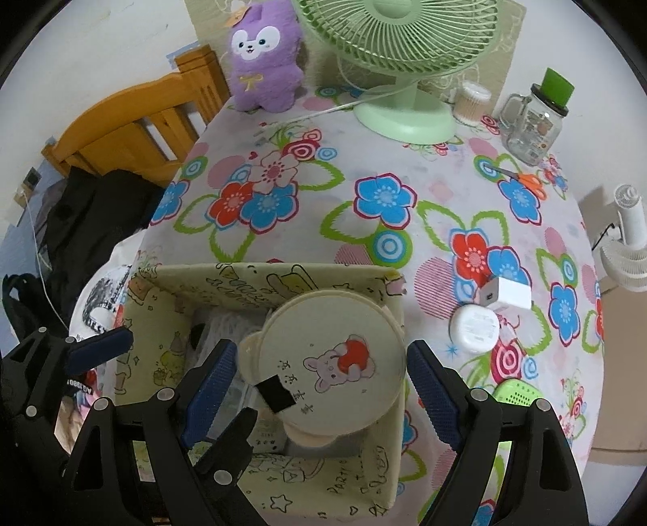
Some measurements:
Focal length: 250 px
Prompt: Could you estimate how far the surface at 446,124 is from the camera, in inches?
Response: I'd estimate 12.0 in.

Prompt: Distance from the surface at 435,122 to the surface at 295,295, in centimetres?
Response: Roughly 34.5 cm.

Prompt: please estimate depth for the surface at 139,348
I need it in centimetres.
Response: Its depth is about 15.4 cm.

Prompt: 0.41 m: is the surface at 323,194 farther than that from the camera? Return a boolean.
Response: False

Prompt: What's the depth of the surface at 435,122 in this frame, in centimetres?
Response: 30.3 cm, roughly.

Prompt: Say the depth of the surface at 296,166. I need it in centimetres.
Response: Roughly 30.3 cm.

